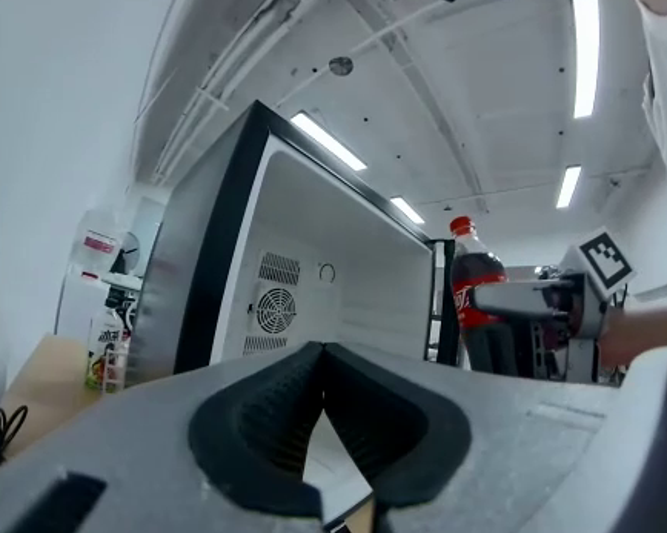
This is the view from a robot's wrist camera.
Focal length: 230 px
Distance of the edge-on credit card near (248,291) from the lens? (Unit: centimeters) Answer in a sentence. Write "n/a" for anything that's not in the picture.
n/a
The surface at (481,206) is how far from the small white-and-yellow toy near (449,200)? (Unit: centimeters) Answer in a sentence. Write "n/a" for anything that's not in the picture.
n/a
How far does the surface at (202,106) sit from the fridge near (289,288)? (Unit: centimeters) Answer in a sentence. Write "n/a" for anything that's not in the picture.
I'd say 264 cm.
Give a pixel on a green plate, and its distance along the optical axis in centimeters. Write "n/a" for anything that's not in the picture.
n/a
